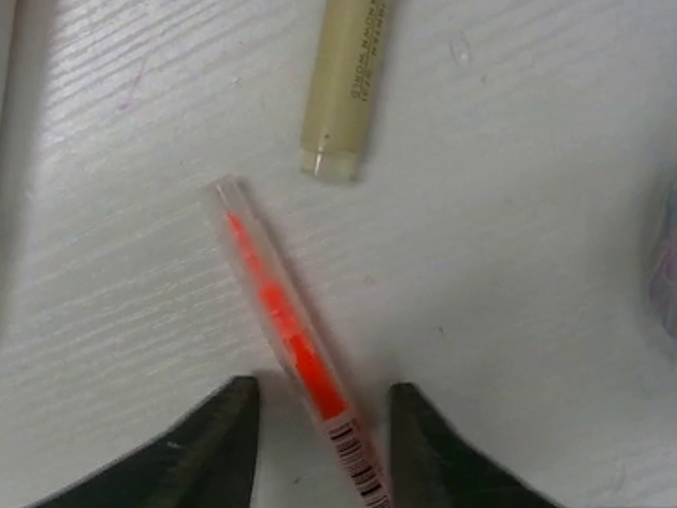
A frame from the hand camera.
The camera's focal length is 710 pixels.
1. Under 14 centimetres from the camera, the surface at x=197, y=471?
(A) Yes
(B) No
(A)
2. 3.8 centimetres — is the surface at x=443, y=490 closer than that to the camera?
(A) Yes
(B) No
(B)
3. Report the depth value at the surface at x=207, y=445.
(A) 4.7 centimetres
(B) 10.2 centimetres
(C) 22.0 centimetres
(B)
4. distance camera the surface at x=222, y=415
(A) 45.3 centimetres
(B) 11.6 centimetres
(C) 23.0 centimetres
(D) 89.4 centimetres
(B)
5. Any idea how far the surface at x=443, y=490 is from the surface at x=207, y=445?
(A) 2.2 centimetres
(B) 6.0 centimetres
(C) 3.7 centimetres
(C)
